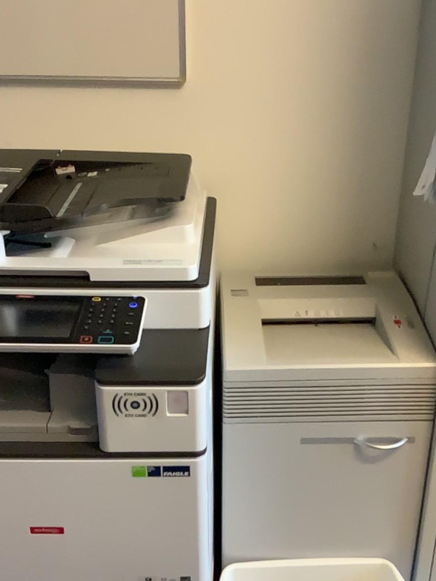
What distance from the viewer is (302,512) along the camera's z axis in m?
1.67

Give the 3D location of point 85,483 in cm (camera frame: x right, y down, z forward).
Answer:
(-24, 34, 136)

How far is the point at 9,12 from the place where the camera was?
5.50ft

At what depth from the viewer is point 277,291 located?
5.83 feet

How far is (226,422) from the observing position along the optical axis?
1.56m

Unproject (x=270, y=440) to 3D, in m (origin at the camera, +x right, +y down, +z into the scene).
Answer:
(0.11, 0.31, 1.58)

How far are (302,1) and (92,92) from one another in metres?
0.50

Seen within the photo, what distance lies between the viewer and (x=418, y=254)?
1.75 metres

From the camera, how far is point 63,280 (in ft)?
4.60

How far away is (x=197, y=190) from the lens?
184cm

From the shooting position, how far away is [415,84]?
5.70 feet

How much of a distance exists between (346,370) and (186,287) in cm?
37

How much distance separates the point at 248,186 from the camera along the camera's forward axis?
186 cm

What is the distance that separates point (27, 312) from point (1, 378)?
174 mm

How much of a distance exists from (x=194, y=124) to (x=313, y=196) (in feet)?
1.10

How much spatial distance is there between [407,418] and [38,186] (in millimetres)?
885

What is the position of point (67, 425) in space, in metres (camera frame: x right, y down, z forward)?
(-0.27, 0.24, 1.37)

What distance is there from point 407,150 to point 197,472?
91 centimetres
